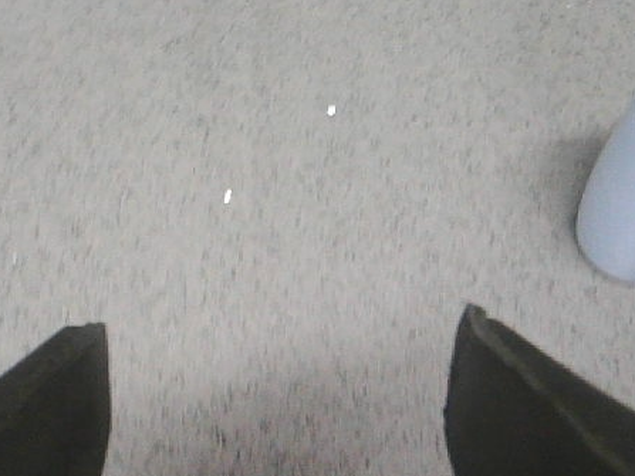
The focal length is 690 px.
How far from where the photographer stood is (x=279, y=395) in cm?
33.0

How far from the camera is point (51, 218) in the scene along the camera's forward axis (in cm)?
36.7

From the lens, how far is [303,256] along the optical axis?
0.36 metres

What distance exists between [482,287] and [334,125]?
0.12m

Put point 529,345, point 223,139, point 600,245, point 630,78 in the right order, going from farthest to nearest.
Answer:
point 630,78 > point 223,139 > point 600,245 > point 529,345

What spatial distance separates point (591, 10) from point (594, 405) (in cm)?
43.3

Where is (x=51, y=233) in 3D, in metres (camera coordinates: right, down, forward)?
(-0.140, -0.002, 0.363)

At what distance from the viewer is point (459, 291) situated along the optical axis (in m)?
0.36

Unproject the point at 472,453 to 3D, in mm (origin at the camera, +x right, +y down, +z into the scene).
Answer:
(23, 32, 108)

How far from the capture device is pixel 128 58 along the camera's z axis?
421 millimetres

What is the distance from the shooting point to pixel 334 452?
320 millimetres

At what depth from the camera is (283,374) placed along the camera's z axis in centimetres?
33.5

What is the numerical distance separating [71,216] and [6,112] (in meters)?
0.09

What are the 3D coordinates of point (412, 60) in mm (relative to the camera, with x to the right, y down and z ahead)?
(59, -110, 432)

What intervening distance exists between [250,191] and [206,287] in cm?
6.2

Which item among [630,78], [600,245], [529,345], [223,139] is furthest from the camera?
[630,78]

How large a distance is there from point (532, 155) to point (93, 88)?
26.0 cm

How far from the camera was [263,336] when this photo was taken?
0.34 m

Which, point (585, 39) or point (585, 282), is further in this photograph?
point (585, 39)

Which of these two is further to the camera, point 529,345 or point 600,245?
point 600,245

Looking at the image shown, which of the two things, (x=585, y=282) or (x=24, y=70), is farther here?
(x=24, y=70)

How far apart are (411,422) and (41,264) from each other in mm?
199

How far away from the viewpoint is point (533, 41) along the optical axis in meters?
0.44
